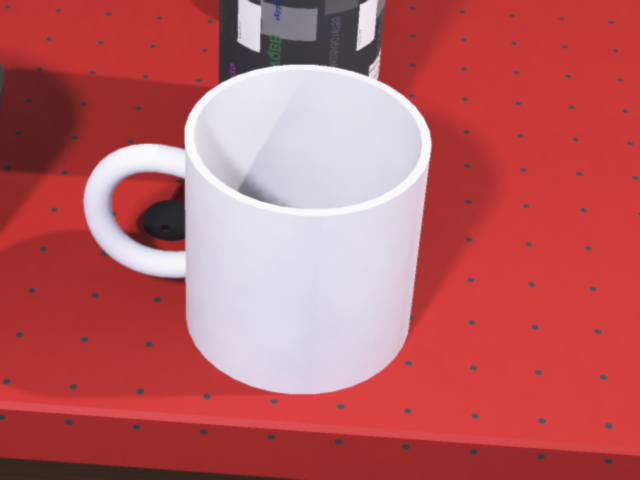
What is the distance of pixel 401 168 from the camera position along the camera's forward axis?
572 mm

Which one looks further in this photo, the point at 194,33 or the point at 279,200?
the point at 194,33

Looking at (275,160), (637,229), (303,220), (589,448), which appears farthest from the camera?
(637,229)

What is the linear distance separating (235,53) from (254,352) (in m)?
0.13

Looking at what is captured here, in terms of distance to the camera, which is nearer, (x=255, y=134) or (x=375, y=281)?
(x=375, y=281)

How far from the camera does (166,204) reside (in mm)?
634

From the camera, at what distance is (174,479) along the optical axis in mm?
1399

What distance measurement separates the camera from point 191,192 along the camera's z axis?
53.6cm

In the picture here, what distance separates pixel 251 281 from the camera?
532 mm

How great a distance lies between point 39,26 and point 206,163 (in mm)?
198

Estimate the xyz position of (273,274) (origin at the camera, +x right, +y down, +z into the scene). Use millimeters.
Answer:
(-16, 12, 527)

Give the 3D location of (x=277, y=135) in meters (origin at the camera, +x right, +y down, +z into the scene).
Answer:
(-0.016, -0.039, 0.587)

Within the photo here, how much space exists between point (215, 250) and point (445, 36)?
0.25m

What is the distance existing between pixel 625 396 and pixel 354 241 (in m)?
0.12

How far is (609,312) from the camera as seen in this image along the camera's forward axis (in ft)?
1.98

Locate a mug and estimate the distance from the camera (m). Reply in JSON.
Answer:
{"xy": [283, 263], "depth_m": 0.523}

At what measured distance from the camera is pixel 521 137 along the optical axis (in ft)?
2.25

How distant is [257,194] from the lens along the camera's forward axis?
60.3cm
